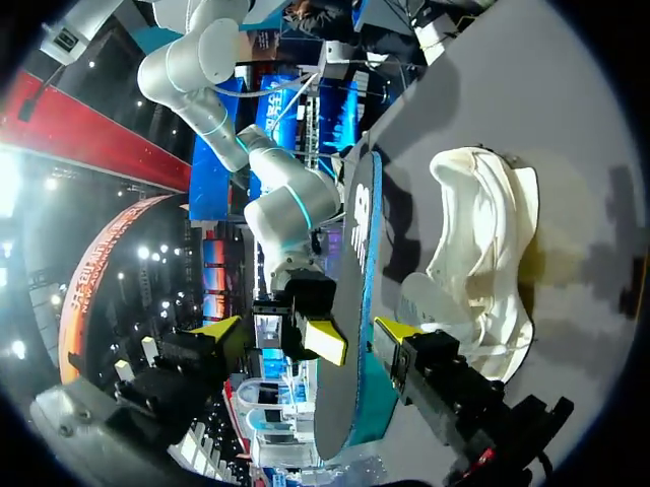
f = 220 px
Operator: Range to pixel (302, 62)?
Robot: 3734 millimetres
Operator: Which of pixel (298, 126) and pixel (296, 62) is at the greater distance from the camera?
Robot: pixel (296, 62)
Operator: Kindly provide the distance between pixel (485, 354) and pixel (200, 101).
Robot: 640 millimetres
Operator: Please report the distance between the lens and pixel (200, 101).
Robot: 359 millimetres
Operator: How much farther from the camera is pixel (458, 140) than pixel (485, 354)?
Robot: 118 millimetres
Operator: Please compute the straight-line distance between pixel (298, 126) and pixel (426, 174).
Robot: 2267 millimetres
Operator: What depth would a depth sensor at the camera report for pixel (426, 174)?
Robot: 348 millimetres
